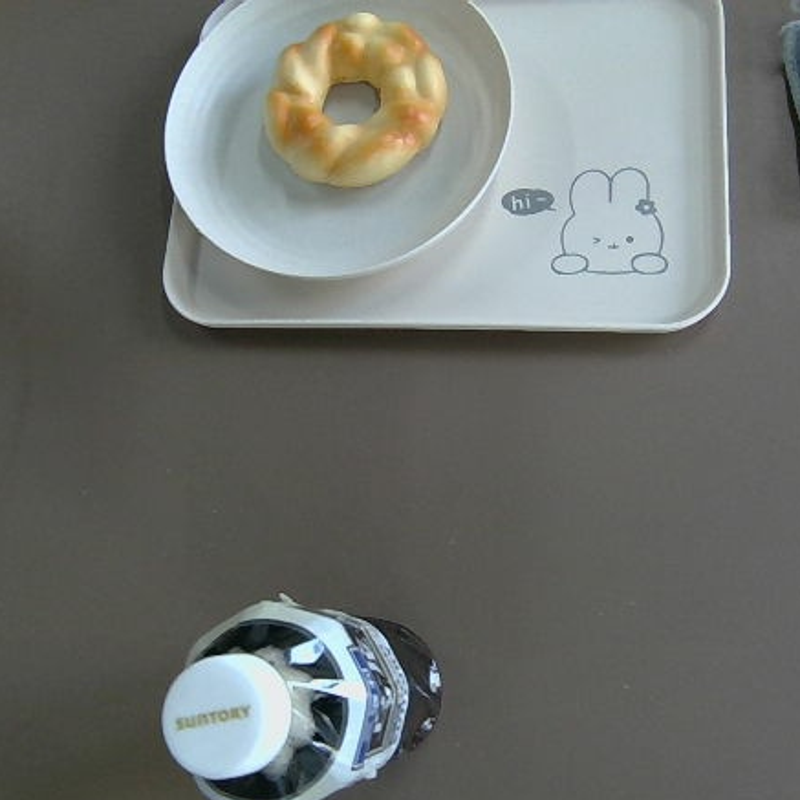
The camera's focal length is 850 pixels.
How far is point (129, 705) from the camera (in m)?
0.43
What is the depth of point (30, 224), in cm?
51.9
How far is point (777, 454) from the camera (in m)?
0.41
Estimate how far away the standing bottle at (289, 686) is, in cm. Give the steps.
True span ≈ 6.1 cm
Edges: (239, 611), (353, 782)
Apparent span = sqrt((353 - 239)^2 + (782 - 611)^2) = 206 px
Distance from the camera = focal length * true span / apparent span = 850 * 6.1 / 206 = 25.2 cm
